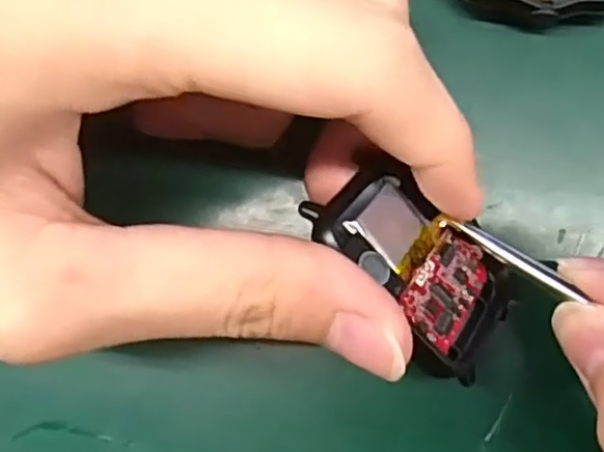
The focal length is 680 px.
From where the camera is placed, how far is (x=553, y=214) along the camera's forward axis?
0.157 m

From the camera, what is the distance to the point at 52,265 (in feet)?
0.384

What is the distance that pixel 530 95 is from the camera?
162 millimetres

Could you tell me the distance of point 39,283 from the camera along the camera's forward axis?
11.6cm

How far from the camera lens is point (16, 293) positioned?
11.5cm

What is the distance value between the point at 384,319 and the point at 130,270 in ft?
0.144

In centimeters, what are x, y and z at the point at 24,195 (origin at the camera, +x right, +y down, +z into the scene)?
(-4.3, -0.4, 11.8)

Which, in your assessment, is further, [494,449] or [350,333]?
[494,449]

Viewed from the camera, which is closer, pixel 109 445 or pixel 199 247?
pixel 199 247

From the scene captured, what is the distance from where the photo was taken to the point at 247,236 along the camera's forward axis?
0.410 ft

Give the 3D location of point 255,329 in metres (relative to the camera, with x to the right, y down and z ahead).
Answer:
(-0.008, 0.019, 0.126)

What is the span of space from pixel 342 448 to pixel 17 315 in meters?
0.080

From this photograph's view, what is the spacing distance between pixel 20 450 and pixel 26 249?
0.243 feet

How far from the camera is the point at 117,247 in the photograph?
4.77 inches

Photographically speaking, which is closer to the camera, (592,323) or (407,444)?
(592,323)

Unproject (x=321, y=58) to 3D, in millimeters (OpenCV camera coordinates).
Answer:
(3, -26, 108)

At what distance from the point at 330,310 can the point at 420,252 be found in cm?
3.1

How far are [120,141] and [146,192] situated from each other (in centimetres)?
1.4

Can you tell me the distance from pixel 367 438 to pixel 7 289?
3.37 inches

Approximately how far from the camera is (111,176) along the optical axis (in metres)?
0.155

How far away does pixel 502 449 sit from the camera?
0.501 feet
